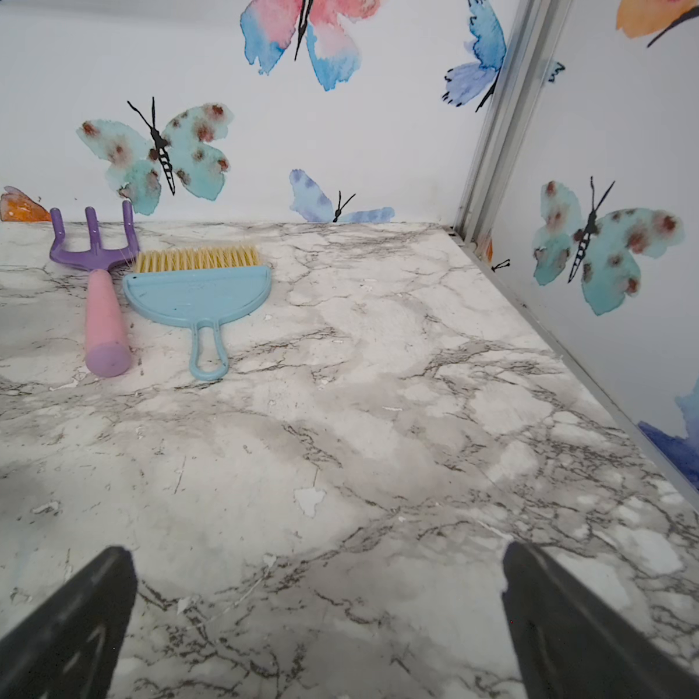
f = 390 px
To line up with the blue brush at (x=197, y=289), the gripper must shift left.
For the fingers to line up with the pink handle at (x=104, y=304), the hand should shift 0.146 meters to the left.
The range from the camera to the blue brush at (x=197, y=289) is 0.324 meters.
